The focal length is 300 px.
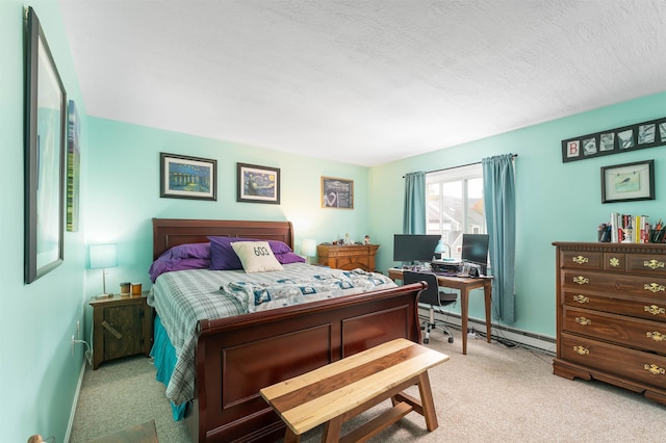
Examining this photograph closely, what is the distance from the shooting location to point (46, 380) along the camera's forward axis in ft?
4.37

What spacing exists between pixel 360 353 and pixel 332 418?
0.63 m

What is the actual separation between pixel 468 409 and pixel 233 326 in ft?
5.75

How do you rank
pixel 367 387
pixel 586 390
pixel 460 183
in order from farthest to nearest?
1. pixel 460 183
2. pixel 586 390
3. pixel 367 387

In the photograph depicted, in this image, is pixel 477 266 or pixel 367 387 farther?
pixel 477 266

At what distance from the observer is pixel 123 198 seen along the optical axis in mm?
3293

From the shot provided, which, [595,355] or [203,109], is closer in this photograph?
[595,355]

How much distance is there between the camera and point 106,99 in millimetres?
2738

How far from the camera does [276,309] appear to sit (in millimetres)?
1748

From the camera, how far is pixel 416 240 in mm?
4105

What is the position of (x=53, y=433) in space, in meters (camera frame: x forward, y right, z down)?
(1.45, -1.35, 1.02)

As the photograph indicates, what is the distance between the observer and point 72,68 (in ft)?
6.84

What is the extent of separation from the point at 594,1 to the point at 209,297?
2.76m

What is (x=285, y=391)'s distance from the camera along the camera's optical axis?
1.50 meters

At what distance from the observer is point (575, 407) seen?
2.14 metres

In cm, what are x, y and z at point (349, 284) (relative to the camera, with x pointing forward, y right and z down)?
(224, 12, 47)

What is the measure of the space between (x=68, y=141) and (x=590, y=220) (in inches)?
170

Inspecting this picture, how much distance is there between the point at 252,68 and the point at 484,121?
248cm

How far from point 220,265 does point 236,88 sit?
1818 millimetres

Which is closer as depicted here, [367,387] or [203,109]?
[367,387]

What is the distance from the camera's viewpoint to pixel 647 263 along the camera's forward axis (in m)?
2.24

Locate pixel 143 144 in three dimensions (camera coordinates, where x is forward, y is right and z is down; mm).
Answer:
(3418, -2167, -885)

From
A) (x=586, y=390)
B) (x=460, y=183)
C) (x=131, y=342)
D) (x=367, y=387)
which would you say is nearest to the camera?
(x=367, y=387)
